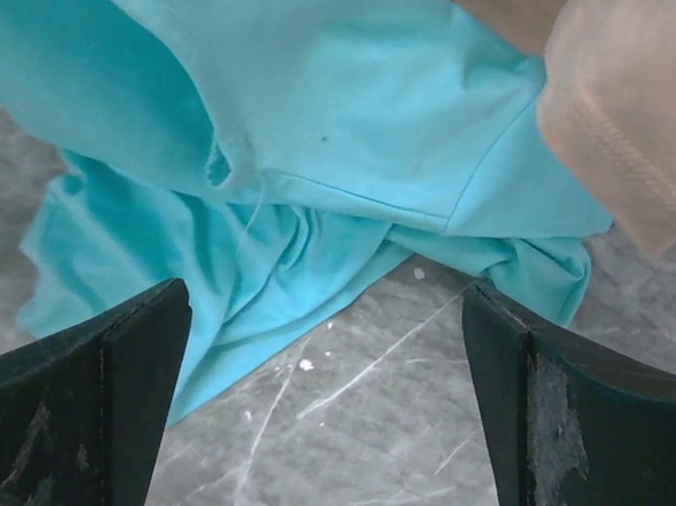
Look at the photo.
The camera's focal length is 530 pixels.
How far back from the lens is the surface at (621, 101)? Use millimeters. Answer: That's 143mm.
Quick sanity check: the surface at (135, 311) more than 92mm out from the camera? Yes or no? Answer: yes
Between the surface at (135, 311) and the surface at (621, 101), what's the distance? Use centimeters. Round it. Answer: That's roughly 14cm.
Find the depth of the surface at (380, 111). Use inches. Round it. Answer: It's 10in away.
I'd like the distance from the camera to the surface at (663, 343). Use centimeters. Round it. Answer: Approximately 36cm.
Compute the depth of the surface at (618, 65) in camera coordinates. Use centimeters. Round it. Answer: Depth: 14cm.
